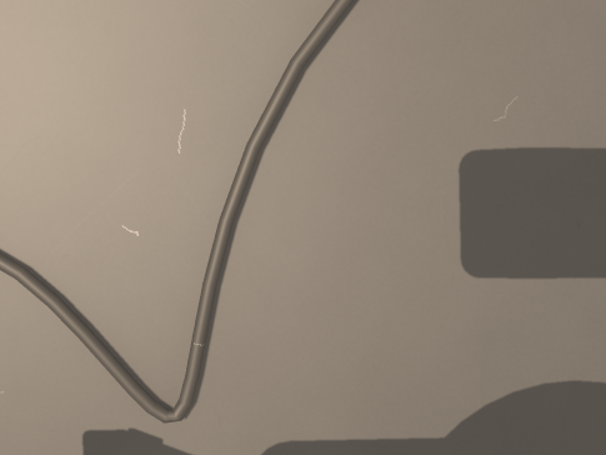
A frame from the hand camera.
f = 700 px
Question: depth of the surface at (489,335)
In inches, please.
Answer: 6.8 in, roughly.

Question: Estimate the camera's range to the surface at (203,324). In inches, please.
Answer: Roughly 6.4 in from the viewpoint.

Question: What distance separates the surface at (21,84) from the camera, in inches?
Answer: Around 6.2 in.

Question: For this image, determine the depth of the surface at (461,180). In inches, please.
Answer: Estimated at 6.6 in.

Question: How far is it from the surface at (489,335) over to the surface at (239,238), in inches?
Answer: My estimate is 2.6 in.

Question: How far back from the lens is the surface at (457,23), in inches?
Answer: Close to 6.4 in.

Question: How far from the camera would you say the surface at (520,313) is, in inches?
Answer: About 6.8 in.

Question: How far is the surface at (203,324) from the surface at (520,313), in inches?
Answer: Around 3.0 in, point to point.

